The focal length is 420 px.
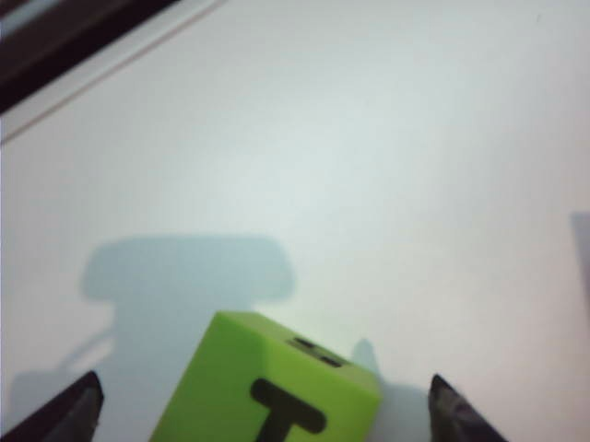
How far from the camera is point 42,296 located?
7.06 inches

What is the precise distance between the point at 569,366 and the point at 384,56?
0.143m

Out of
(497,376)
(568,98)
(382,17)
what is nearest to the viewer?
(497,376)

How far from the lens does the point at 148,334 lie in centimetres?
16.9

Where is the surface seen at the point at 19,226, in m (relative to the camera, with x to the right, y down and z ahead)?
(-0.127, 0.002, 0.189)

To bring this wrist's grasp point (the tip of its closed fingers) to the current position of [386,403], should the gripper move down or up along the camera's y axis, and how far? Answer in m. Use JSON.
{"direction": "down", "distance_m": 0.028}

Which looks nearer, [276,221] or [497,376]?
[497,376]

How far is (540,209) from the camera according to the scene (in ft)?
0.533

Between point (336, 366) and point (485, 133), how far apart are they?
4.50 inches

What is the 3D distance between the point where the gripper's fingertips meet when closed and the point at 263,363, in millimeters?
17

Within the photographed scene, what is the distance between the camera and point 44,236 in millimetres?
186

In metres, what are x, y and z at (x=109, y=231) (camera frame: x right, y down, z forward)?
(-0.084, 0.004, 0.183)

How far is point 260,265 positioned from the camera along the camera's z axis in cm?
17.1

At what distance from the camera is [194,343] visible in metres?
0.166

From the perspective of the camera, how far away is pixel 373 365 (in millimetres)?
156

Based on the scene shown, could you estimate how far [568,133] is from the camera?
0.168m

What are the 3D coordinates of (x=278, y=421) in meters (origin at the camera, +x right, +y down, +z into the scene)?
(-0.006, 0.051, 0.108)

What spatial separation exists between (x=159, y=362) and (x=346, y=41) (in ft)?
0.523

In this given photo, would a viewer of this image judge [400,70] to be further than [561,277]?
Yes

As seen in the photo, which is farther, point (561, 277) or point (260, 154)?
point (260, 154)

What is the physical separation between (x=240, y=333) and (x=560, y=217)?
12.9 cm

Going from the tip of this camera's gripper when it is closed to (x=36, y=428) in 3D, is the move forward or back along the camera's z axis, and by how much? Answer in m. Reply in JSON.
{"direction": "back", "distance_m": 0.019}

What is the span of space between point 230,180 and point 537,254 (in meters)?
0.126

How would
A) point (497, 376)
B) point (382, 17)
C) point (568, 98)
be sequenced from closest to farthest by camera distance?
1. point (497, 376)
2. point (568, 98)
3. point (382, 17)

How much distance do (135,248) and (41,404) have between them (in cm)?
7.2

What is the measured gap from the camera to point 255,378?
0.111 metres

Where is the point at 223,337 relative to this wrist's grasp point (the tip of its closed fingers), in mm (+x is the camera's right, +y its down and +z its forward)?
(-12, -6, 20)
